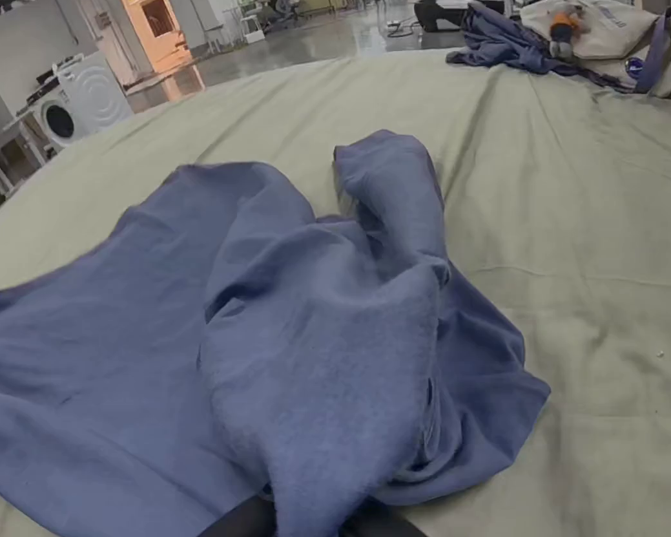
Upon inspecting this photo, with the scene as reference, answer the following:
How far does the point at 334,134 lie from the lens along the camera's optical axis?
0.484 metres

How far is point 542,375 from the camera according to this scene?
190 mm

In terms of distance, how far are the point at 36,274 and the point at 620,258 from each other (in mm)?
693

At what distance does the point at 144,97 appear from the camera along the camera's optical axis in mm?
4738

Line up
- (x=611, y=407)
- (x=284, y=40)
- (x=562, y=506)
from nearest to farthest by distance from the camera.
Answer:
(x=562, y=506) → (x=611, y=407) → (x=284, y=40)

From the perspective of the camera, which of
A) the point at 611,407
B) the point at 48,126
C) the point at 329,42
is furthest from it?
the point at 329,42

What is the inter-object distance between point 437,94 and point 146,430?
1.909 feet

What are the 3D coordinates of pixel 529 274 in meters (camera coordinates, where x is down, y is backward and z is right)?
(0.001, -0.244, 0.141)

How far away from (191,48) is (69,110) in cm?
500.8

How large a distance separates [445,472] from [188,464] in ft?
0.433

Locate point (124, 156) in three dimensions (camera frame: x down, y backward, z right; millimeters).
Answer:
(-265, -716, -463)

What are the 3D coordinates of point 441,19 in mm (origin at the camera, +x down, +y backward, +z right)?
(-2548, -3131, 1090)

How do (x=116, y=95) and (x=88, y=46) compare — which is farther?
(x=88, y=46)

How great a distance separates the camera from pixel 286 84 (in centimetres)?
76.4

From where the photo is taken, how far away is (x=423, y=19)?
3.237 m

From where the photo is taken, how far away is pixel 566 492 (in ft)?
0.462

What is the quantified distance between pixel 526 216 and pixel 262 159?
13.21 inches

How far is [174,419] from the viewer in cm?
18.8

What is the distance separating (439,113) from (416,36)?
3760 mm

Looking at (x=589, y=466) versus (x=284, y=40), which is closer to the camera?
(x=589, y=466)

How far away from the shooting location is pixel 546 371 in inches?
7.55

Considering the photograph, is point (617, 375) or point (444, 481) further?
point (617, 375)

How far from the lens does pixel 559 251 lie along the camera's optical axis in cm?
25.4
